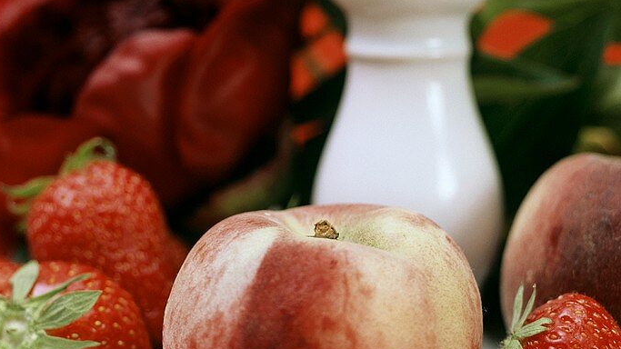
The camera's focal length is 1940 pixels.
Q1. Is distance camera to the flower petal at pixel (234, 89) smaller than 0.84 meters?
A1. yes

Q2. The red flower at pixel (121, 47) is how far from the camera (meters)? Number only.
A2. 0.46

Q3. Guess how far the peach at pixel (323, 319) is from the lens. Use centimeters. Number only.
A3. 36

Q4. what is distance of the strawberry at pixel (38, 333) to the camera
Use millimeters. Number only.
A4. 391

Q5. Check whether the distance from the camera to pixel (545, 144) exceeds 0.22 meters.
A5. yes

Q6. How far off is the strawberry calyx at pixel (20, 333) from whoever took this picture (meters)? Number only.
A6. 0.39

